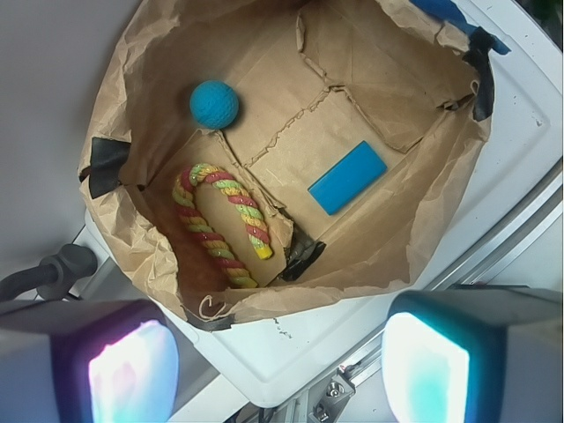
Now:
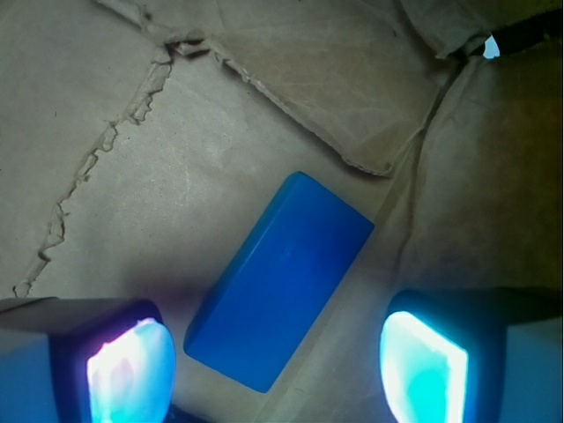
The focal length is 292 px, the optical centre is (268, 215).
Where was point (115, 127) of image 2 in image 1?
[303, 111]
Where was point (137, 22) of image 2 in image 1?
[321, 76]
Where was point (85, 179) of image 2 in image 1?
[288, 127]
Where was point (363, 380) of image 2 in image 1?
[368, 231]
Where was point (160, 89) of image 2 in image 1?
[322, 100]
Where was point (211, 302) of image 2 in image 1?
[320, 178]
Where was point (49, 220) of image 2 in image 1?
[271, 138]
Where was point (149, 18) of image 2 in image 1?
[325, 75]
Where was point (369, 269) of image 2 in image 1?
[384, 188]
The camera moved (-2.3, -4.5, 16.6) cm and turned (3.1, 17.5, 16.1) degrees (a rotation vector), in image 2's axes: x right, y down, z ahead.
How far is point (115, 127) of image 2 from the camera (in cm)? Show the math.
Match in image 1: (303, 111)
Lens distortion: small
Corrected for the turn = (303, 111) rotated by (-3.1, -17.5, -16.1) degrees = (186, 133)
Shift in x = 186 - 115 = 71 px
Pixels from centre = 186 - 268 = -82 px
Depth = (focal length * move right - pixels from centre * move ahead) / shift = (292 * (-2.3) - (-82) * 16.6) / 71 = (-671.6 - (-1361.2)) / 71 = 689.6 / 71 = 9.7 cm
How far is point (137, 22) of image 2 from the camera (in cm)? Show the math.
Match in image 1: (321, 76)
Lens distortion: too large to triangulate
Depth: about 8.7 cm
